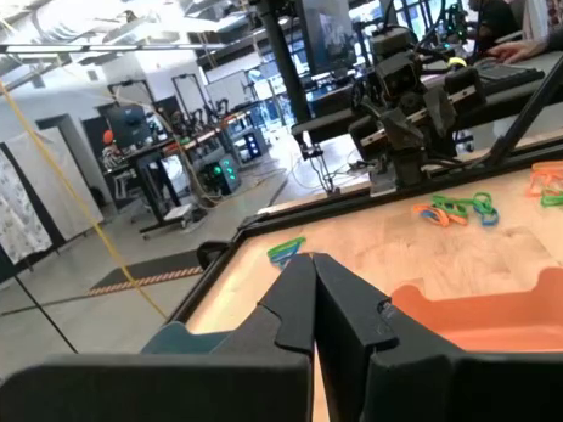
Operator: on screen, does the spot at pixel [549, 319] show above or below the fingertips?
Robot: below
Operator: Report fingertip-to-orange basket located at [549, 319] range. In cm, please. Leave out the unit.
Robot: 32.2
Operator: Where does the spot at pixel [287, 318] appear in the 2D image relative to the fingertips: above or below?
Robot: below
